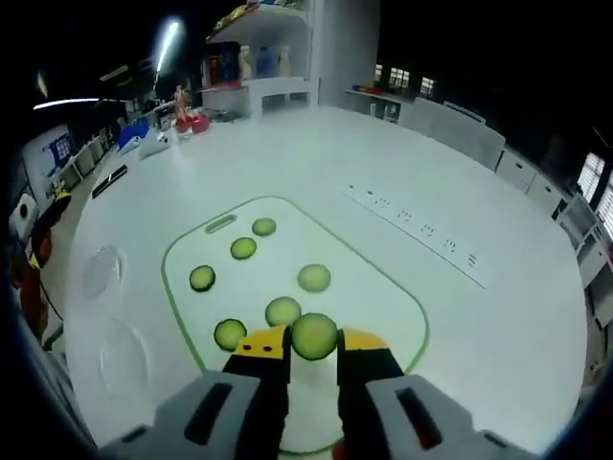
Along the viewing axis, the white power strip located at <412, 230> lies beyond the cutting board located at <383, 287> by 72 mm.
Of the two, pixel <290, 180> and pixel <364, 294>, the farther is pixel <290, 180>.
Looking at pixel <362, 296> and pixel <382, 337>, the one further back is pixel <362, 296>.
Pixel <475, 255> is at a depth of 236 mm.
The scene depth at pixel <220, 278> is 194 mm.
The distance separating the cutting board located at <383, 287> and the white power strip located at <412, 230> is roughly 115 mm.
The segment joining pixel <220, 278> and pixel <290, 180> has a length of 212 mm.
